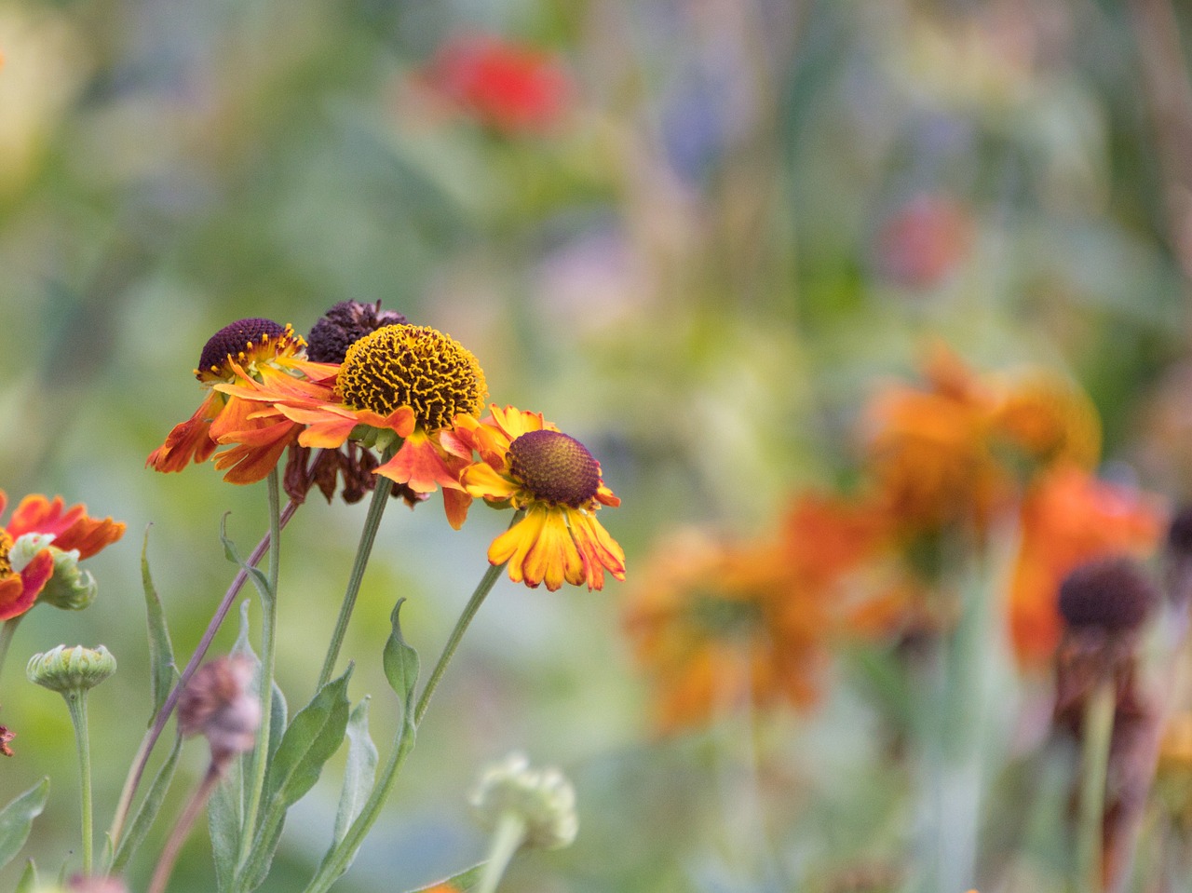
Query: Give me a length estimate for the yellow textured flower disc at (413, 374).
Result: 2.1 cm
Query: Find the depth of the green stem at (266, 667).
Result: 25.2 cm
